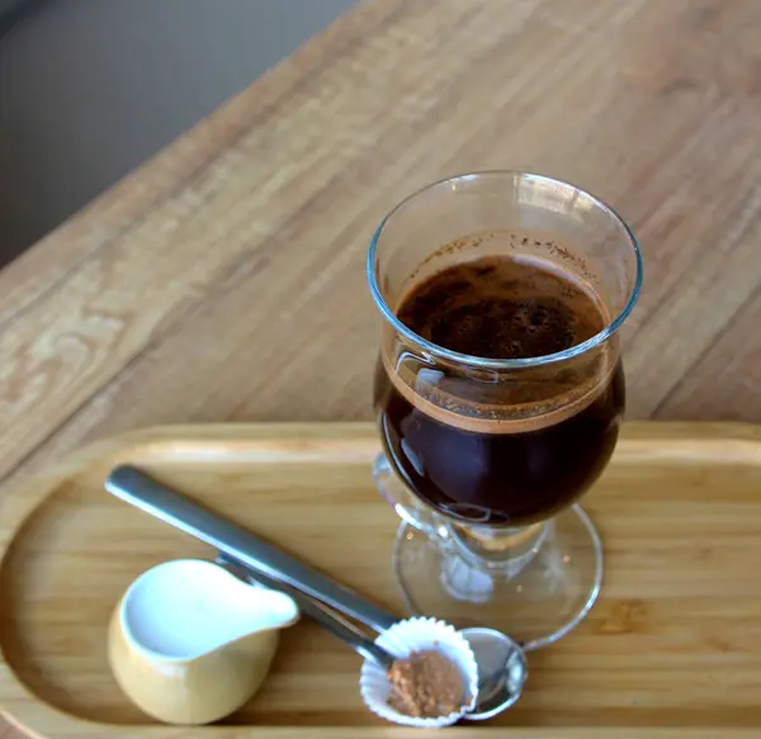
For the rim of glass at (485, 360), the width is 7.2 cm.
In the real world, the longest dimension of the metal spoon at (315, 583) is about 14.5 cm.
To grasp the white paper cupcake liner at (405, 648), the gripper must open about 3.5 cm.
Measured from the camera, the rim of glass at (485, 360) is 37.4 cm away.
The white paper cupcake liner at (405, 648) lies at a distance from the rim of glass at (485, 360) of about 11.1 cm.
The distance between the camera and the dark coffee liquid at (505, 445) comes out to 39.7 cm.
